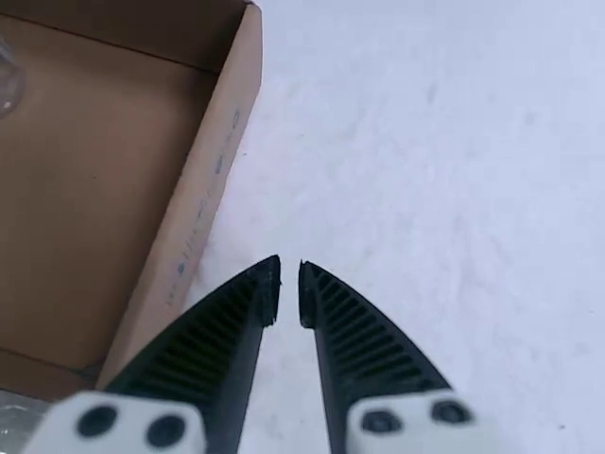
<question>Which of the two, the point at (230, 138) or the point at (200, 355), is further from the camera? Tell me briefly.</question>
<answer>I'd go with the point at (230, 138).</answer>
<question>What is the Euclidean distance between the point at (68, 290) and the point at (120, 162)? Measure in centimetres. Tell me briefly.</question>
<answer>My estimate is 6.8 cm.</answer>
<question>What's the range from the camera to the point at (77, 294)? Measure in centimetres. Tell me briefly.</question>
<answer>The point at (77, 294) sits about 19.6 cm away.</answer>
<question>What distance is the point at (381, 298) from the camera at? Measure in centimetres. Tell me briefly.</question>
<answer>Depth: 20.1 cm.</answer>
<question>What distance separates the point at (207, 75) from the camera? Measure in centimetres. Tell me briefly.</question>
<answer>Estimated at 24.1 cm.</answer>
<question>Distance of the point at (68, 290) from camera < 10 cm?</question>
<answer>No</answer>
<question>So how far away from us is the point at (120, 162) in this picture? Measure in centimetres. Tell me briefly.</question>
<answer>I'd estimate 22.0 cm.</answer>
